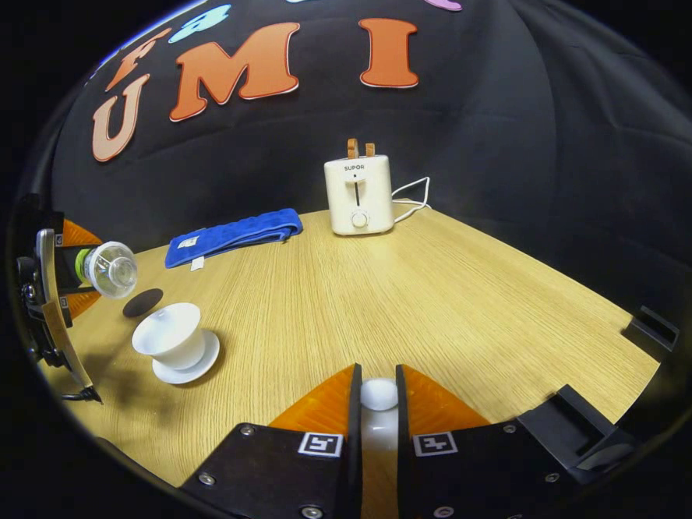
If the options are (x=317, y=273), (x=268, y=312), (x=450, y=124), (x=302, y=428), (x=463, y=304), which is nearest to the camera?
(x=302, y=428)

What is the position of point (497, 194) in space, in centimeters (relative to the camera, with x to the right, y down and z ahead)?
(46.1, -23.1, 63.9)

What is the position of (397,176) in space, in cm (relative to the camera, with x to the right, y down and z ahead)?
(15.3, -28.8, 70.9)

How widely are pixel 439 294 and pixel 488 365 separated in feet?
0.405

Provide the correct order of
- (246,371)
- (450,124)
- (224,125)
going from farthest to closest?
(450,124)
(224,125)
(246,371)

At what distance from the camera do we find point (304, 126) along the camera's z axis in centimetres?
57.3

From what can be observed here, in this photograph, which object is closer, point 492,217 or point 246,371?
point 246,371

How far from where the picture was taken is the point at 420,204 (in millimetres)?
680

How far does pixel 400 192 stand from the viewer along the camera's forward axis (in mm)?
752

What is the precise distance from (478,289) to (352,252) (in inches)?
8.83

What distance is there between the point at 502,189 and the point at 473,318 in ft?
2.027

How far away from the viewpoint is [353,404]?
0.097 metres

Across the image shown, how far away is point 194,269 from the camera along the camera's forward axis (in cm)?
43.8

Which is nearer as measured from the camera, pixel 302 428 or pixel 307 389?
pixel 302 428

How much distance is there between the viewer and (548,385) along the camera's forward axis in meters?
0.117

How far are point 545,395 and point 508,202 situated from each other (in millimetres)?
702

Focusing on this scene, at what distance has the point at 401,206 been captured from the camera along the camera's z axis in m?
0.679

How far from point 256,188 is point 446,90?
67.0 cm

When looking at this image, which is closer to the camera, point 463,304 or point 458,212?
point 463,304

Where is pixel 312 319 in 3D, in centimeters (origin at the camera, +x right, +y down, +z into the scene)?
(-3.7, 7.3, 25.7)

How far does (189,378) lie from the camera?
0.542 feet

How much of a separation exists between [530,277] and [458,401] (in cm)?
26.7

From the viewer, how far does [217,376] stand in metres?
0.181
